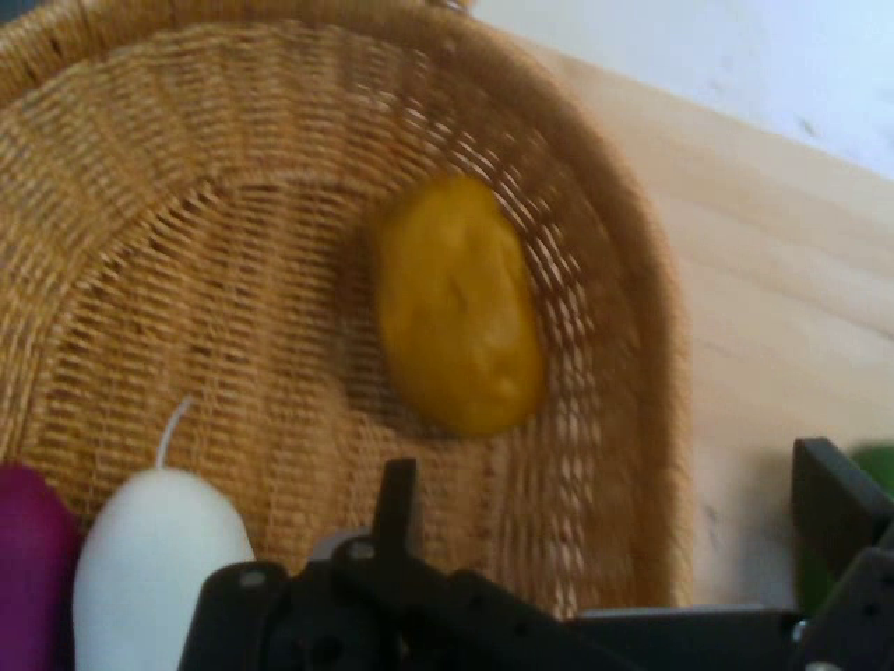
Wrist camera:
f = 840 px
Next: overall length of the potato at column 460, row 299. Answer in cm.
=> 9.0 cm.
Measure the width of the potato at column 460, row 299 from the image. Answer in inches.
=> 2.1 in.
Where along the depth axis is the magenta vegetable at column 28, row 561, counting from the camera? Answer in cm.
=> 24.8 cm.
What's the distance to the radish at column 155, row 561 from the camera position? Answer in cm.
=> 24.7 cm.
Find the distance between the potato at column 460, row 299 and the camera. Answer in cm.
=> 27.6 cm.
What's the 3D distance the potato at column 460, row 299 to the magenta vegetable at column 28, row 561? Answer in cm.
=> 15.1 cm.
